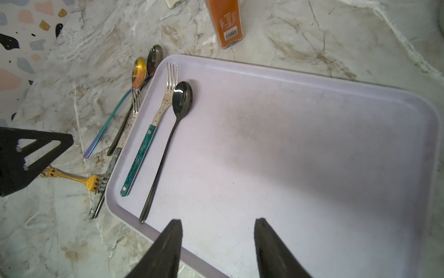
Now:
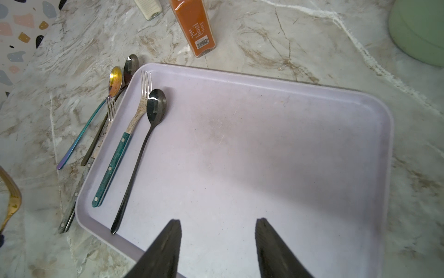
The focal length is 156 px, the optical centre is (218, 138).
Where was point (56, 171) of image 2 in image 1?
[82, 160]
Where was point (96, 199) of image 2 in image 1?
[124, 188]
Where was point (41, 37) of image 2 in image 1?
[61, 25]
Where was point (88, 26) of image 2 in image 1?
[108, 15]
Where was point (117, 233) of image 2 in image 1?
[146, 222]
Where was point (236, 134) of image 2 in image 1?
[265, 130]
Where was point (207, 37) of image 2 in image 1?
[236, 27]
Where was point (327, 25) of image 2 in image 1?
[367, 16]
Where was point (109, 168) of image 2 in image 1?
[137, 159]
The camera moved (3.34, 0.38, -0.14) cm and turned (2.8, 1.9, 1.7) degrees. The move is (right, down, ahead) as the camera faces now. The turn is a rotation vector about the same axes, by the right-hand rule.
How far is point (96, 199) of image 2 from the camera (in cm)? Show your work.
In image 1: (124, 188)
Lens distortion: small
Without the rotation = (124, 188) rotated by (-2.8, -1.9, -1.7) degrees = (117, 201)
Shift in x = 117 - 96 = 21 px
Pixels from centre = 117 - 218 = -101 px
Depth = (focal length × move right - pixels from centre × move ahead) / shift = (156 × 3.34 - (-101) × (-0.14)) / 21 = (521.04 - 14.14) / 21 = 506.9 / 21 = 24.1 cm
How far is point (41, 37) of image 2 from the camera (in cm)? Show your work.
In image 1: (61, 25)
Lens distortion: small, but non-square pixels can throw off triangulation
Depth ≈ 46.2 cm
